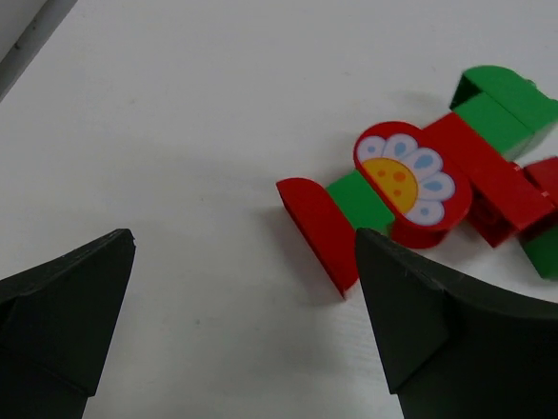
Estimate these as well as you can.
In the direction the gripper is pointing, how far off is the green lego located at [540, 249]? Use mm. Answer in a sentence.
The green lego located at [540, 249] lies ahead of the gripper tips, along the gripper axis, by 12 mm.
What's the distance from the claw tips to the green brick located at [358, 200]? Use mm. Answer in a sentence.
The gap between the jaw tips and the green brick located at [358, 200] is about 62 mm.
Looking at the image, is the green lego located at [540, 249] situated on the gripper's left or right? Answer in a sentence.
The lateral correction needed for the green lego located at [540, 249] is to the right.
